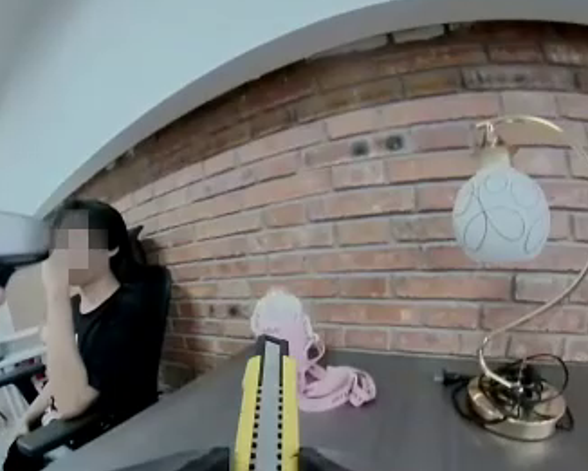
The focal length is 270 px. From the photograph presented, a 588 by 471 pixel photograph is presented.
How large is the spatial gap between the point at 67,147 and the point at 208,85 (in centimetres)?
74.5

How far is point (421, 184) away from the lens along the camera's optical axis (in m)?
0.535

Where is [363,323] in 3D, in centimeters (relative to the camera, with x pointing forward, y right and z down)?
(57.5, 15.7, 19.0)

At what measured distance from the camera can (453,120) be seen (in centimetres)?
50.8

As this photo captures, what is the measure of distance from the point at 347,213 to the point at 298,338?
286 millimetres

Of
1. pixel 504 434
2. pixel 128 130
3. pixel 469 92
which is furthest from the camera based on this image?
pixel 128 130

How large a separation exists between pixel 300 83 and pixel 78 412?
0.875 m

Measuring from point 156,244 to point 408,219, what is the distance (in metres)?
0.770

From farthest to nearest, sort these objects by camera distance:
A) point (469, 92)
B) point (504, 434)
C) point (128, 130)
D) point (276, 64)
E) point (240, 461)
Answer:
point (128, 130)
point (276, 64)
point (469, 92)
point (504, 434)
point (240, 461)

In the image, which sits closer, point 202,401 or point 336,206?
point 202,401

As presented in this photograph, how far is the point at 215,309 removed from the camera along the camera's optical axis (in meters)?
0.760

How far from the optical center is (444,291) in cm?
50.7

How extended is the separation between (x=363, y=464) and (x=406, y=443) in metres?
0.069

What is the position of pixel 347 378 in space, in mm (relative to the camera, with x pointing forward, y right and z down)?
(400, 92, 227)

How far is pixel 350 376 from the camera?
1.308 feet

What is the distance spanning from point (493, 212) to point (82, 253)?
2.731ft

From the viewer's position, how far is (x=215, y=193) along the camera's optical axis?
0.755 metres

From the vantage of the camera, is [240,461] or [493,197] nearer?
[240,461]

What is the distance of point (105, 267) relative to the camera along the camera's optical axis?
64.4cm

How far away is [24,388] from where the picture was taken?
1.880 ft

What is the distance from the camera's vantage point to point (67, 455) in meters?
0.225

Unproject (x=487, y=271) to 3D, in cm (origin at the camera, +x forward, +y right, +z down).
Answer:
(47.3, 37.4, 5.0)

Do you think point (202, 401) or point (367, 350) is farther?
point (367, 350)
